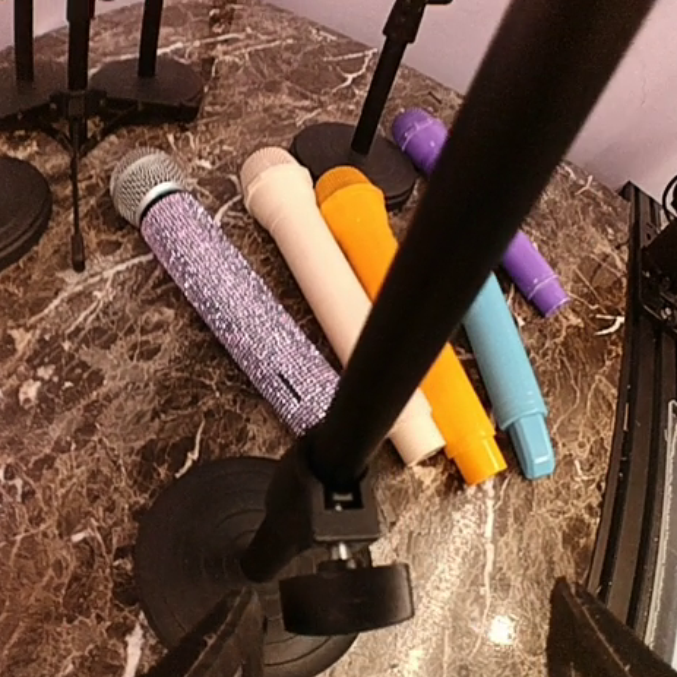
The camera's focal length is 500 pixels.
<question>Trimming one side off the image so that the microphone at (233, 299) is cut out, which side goes, the right or left?</question>
<answer>left</answer>
<question>Would turning the camera to the right make the microphone drift toward the edge of the frame?</question>
<answer>yes</answer>
